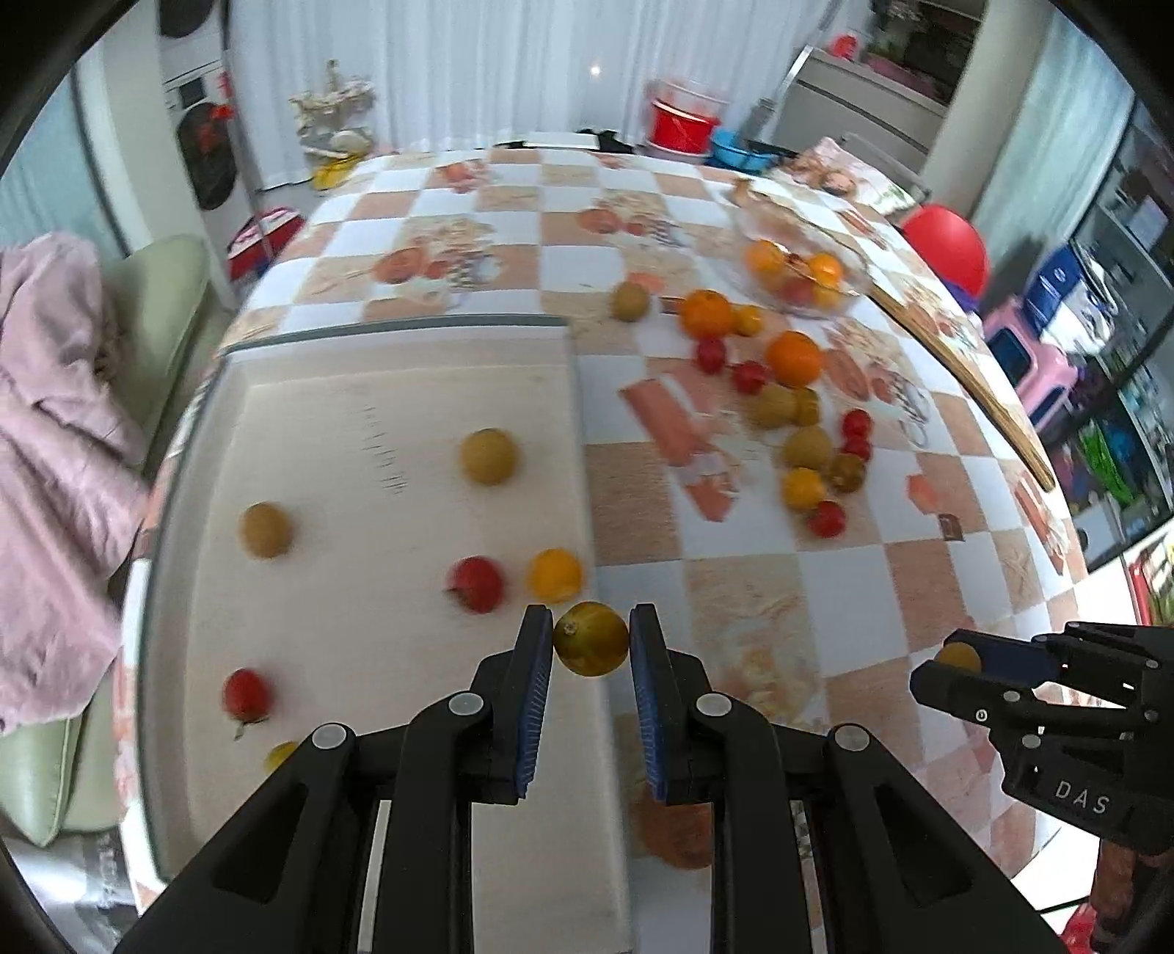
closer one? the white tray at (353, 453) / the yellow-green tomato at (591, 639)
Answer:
Closer: the yellow-green tomato
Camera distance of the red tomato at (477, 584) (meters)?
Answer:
Roughly 0.169 m from the viewpoint.
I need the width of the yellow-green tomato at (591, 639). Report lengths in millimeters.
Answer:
Looks like 21 mm.
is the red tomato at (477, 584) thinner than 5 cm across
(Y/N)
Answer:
Y
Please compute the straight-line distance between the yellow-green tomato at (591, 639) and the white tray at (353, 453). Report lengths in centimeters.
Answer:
Estimated: 16.5 cm.
